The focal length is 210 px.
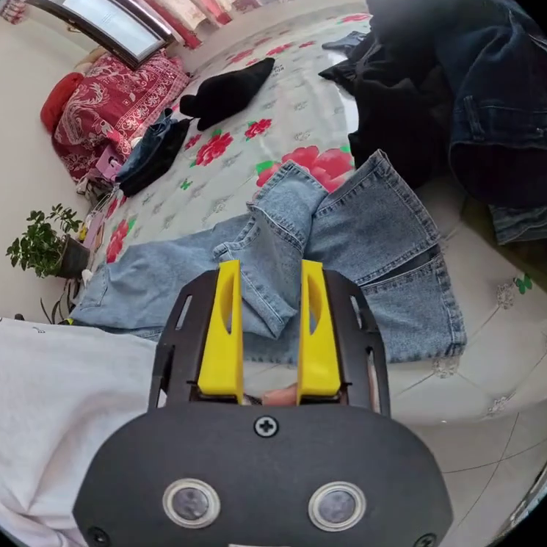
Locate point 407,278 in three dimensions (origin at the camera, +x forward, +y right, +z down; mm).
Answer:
(279, 204, 9)

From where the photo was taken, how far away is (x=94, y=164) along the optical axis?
3.897 ft

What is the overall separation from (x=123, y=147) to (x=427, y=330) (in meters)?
1.960

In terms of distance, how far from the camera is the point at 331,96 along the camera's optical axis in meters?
0.499

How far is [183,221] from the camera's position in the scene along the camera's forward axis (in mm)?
620

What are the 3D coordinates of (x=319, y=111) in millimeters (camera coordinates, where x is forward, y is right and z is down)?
(498, 149, -476)

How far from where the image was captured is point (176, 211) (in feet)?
2.179

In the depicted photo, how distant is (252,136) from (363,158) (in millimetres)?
421

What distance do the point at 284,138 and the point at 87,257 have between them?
1.389m

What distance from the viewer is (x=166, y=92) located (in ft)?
4.279

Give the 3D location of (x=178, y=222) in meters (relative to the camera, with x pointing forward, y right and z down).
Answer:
(0.632, -0.316, -0.172)

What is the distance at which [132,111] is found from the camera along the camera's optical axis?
1.108 meters

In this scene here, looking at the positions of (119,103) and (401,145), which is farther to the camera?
(119,103)

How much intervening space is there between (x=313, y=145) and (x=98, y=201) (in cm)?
180.6

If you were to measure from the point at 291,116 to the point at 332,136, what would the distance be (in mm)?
204

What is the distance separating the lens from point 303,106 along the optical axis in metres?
0.539

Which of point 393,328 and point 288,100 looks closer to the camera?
point 393,328

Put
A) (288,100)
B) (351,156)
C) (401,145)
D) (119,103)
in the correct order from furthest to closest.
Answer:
(119,103) → (288,100) → (351,156) → (401,145)

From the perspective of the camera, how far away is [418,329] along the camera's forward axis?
25.5cm

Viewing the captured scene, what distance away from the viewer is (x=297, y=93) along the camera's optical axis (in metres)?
0.578

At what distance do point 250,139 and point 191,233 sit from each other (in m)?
0.369

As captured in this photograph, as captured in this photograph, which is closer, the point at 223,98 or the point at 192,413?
the point at 192,413

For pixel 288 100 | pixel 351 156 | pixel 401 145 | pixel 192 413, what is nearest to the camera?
pixel 192 413
